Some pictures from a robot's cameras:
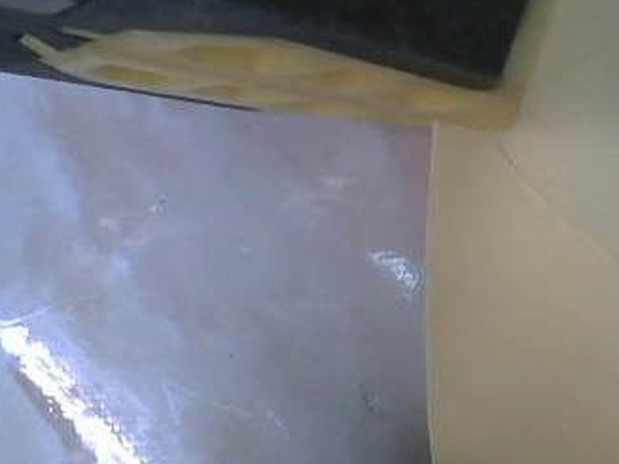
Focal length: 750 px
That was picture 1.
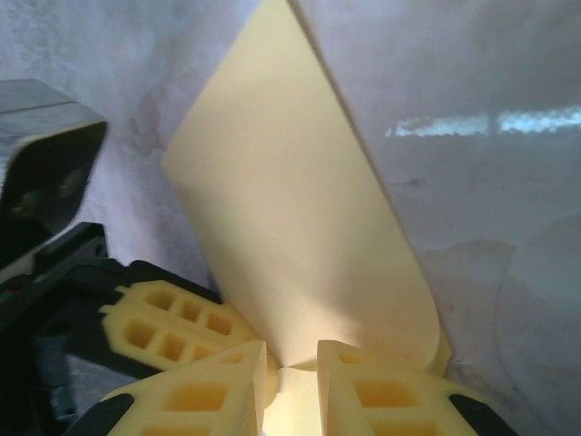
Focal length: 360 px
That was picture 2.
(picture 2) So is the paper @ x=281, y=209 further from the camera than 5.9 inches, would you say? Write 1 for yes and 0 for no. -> 0
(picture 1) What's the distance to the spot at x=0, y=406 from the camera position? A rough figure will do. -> 5 inches
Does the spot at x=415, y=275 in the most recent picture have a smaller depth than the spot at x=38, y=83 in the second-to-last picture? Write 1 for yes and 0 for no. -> 1
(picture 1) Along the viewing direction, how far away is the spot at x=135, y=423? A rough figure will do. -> 5 inches
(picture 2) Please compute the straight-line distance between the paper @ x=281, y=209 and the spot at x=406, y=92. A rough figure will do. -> 2 inches
